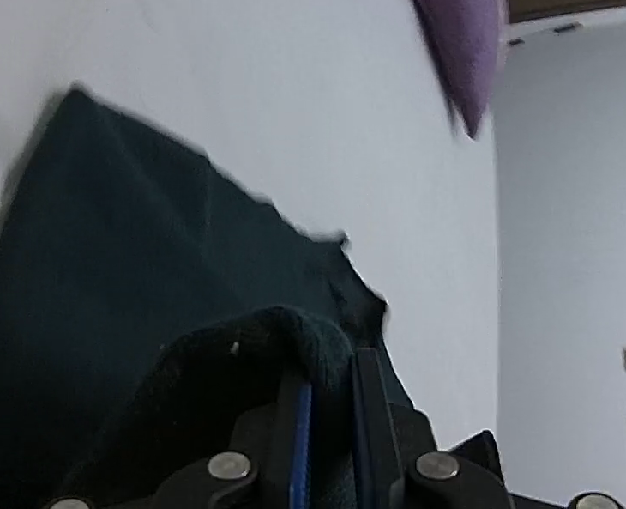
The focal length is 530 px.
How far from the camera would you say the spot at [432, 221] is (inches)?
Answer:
Approx. 26.2 inches
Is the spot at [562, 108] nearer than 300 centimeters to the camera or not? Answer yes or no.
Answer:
Yes
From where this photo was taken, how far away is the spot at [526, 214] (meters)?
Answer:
Approx. 1.913 meters
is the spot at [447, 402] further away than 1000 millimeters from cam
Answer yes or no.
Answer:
No
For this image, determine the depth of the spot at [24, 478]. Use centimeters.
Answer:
Approx. 14.5 centimeters
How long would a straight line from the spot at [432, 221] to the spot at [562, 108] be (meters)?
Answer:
Approx. 1.830 meters
